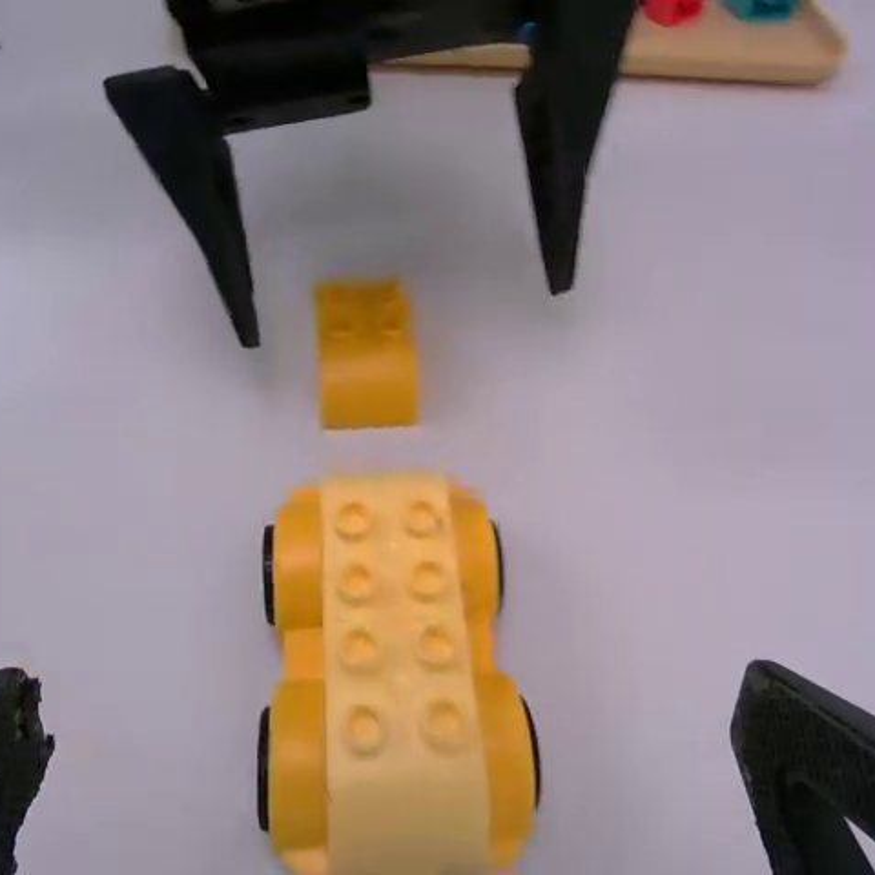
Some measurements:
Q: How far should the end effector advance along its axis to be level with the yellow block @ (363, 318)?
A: 0.160 meters
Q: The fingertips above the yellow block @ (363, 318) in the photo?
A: no
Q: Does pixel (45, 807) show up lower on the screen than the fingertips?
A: yes
